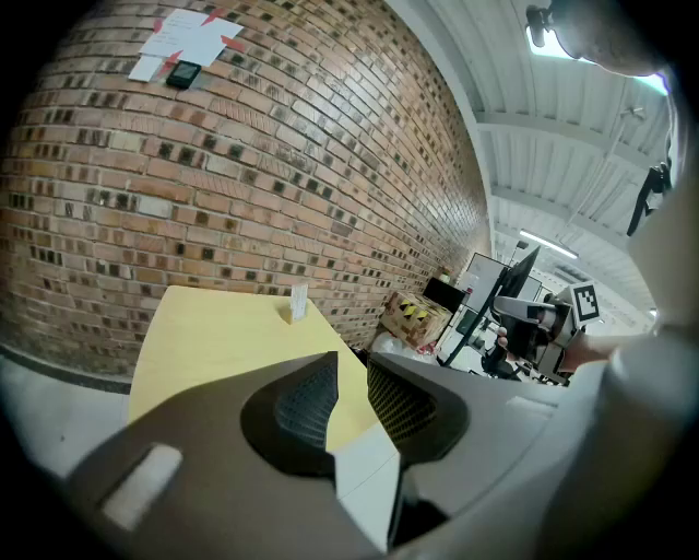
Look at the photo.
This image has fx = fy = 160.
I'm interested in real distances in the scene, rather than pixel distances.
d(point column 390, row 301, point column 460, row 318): 1.8 m
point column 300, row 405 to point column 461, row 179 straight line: 1.9 m
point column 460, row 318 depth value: 2.3 m
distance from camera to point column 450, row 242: 1.7 m
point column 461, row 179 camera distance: 1.3 m
